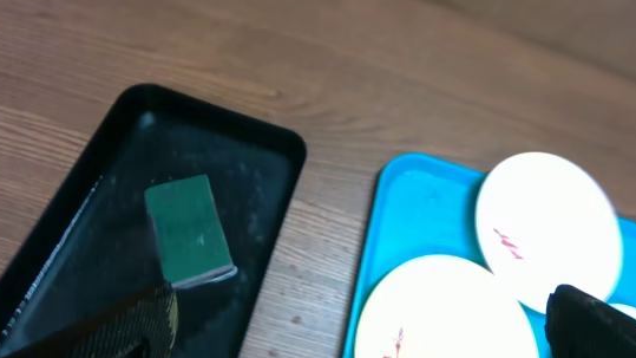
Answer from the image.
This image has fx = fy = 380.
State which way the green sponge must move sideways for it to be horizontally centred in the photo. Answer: right
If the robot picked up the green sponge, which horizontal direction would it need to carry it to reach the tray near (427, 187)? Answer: right
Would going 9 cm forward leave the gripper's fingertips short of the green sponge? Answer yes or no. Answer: yes
